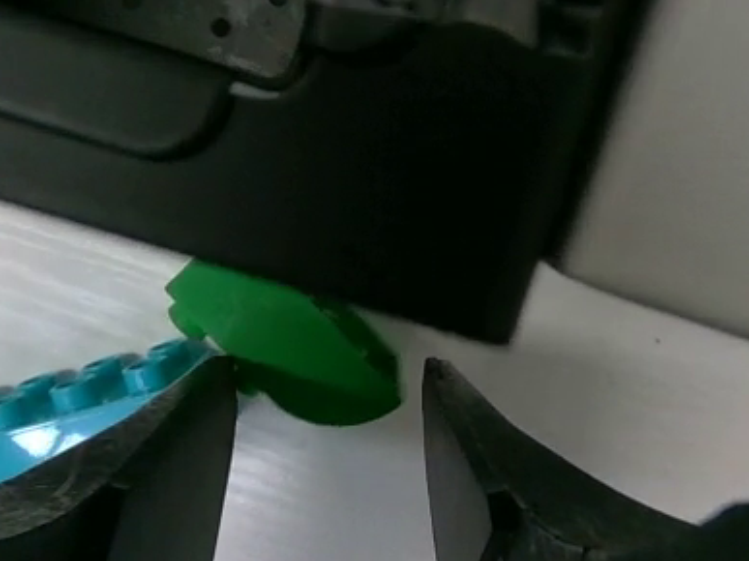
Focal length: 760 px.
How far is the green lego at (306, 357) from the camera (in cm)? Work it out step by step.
Actual size ≈ 4.7 cm
Opposite edges: (169, 311), (398, 388)
Apparent size = √((398 − 169)² + (388 − 311)²) = 242 px
Depth = focal length × actual size ÷ apparent size = 760 × 4.7 ÷ 242 = 14.8 cm
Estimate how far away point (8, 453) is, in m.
0.150
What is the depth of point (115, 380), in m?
0.156
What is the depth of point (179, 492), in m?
0.106
